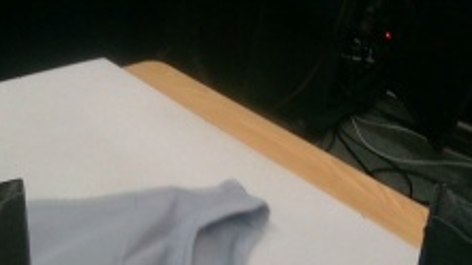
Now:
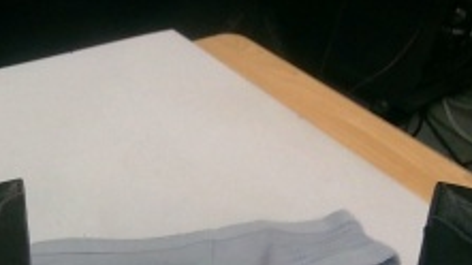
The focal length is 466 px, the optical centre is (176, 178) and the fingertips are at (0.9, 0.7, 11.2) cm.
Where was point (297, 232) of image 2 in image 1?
[197, 192]
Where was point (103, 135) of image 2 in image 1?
[52, 139]
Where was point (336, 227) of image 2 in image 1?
[226, 189]
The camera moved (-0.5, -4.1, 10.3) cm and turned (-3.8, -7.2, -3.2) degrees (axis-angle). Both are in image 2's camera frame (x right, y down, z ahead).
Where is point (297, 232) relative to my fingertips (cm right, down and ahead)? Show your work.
Same point in image 1: (197, 192)
Lens distortion: small
Without the rotation = (197, 192) rotated by (3.8, 7.2, 3.2) degrees = (256, 164)
Disparity in y = 164 - 232 = -68 px
Pixels from centre = 164 - 178 = -14 px
Depth = (focal length · move down - pixels from centre · move ahead) / disparity = (466 · (-4.1) - (-14) · 10.3) / (-68) = (-1910.6 - (-144.2)) / (-68) = -1766.4 / (-68) = 26.0 cm
Right of the camera = (x - centre x) · depth / focal length = (297 - 176) · 26.0 / 466 = 6.8 cm
Down from the camera = (y - centre y) · depth / focal length = (232 - 178) · 26.0 / 466 = 3.0 cm
Offset = (right, down, depth) - fingertips = (6.8, 3.0, 26.0) - (0.9, 0.7, 11.2) = (5.9, 2.3, 14.8) cm
Is that point where the fingertips would close? no
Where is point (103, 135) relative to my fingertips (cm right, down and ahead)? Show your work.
Same point in image 1: (52, 139)
Lens distortion: small
Without the rotation = (52, 139) rotated by (3.8, 7.2, 3.2) degrees = (115, 104)
Disparity in y = 104 - 135 = -31 px
Pixels from centre = 104 - 178 = -74 px
Depth = (focal length · move down - pixels from centre · move ahead) / disparity = (466 · (-4.1) - (-74) · 10.3) / (-31) = (-1910.6 - (-762.2)) / (-31) = -1148.4 / (-31) = 37.0 cm
Right of the camera = (x - centre x) · depth / focal length = (103 - 176) · 37.0 / 466 = -5.8 cm
Down from the camera = (y - centre y) · depth / focal length = (135 - 178) · 37.0 / 466 = -3.4 cm
Offset = (right, down, depth) - fingertips = (-5.8, -3.4, 37.0) - (0.9, 0.7, 11.2) = (-6.7, -4.1, 25.8) cm
Is that point where the fingertips would close? no
